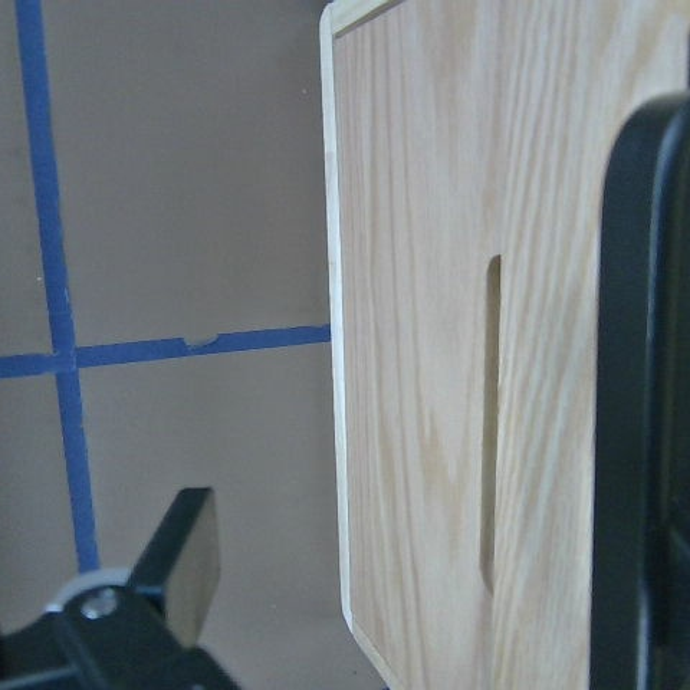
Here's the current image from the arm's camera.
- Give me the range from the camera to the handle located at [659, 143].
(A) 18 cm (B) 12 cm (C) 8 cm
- (B) 12 cm
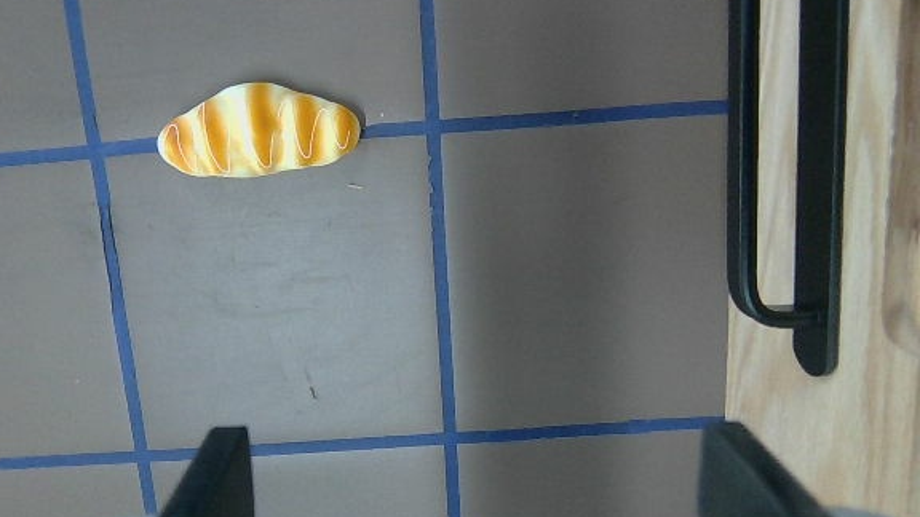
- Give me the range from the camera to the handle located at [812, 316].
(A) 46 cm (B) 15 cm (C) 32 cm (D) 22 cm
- (C) 32 cm
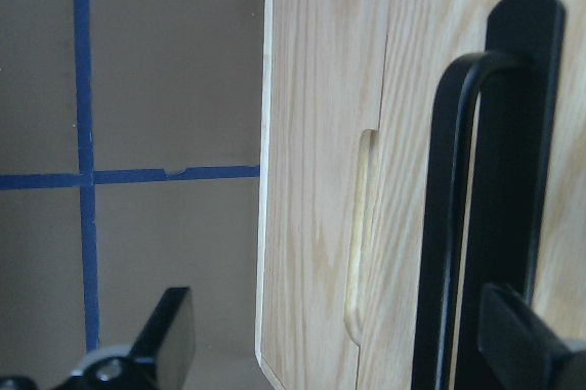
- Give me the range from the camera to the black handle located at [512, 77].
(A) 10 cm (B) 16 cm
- (B) 16 cm
